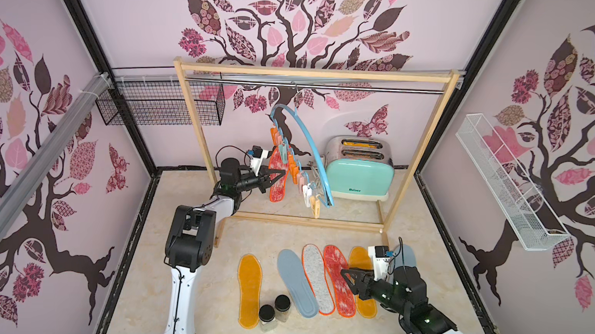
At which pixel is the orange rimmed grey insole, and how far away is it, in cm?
(312, 258), 95.6 cm
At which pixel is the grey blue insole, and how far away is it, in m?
(289, 262), 0.954 m
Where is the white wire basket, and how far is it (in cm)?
(490, 159), 86.9 cm
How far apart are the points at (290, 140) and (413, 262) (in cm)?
65.7
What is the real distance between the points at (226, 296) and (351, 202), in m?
0.595
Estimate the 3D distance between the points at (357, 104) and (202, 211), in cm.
72.2
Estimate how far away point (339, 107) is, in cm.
106.5
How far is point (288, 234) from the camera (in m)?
1.029
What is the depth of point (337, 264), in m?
0.943
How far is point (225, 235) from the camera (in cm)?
102.2
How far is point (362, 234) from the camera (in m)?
1.026
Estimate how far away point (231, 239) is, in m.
1.021
